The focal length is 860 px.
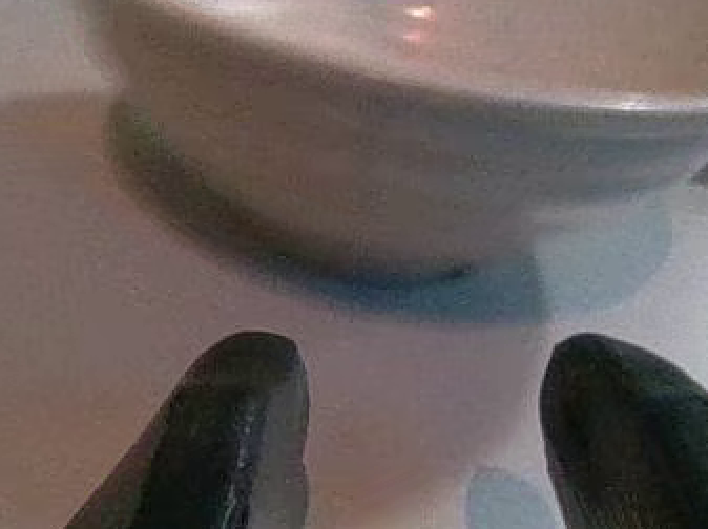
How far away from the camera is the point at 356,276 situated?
0.590 ft

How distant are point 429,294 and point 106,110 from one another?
9.9 centimetres

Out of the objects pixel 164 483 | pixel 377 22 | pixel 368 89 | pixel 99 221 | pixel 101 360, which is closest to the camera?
pixel 164 483

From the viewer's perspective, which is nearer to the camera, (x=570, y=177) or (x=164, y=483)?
(x=164, y=483)

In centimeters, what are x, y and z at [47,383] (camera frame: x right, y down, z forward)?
(-5.0, 2.0, 14.0)

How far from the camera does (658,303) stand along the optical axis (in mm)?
194

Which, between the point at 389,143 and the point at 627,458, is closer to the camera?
the point at 627,458

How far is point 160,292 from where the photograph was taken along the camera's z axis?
164 millimetres

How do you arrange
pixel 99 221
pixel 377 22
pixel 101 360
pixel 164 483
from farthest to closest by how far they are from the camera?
pixel 377 22 → pixel 99 221 → pixel 101 360 → pixel 164 483

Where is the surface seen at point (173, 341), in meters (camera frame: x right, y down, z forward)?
(-0.032, 0.014, 0.153)

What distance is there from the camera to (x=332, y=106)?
0.122 m

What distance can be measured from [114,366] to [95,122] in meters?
0.089

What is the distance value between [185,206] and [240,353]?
0.326 ft

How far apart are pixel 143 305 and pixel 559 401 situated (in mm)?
89

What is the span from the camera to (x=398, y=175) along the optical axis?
0.440 ft

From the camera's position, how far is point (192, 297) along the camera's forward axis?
165mm

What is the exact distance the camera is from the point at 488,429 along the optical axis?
0.147m

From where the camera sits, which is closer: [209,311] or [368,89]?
[368,89]

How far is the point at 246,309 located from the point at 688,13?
0.412 feet

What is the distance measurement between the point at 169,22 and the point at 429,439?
0.255ft

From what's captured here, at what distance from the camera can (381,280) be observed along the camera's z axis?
18.1 cm

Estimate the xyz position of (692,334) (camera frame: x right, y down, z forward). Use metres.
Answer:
(0.074, 0.016, 0.186)

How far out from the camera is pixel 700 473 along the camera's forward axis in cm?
6.9
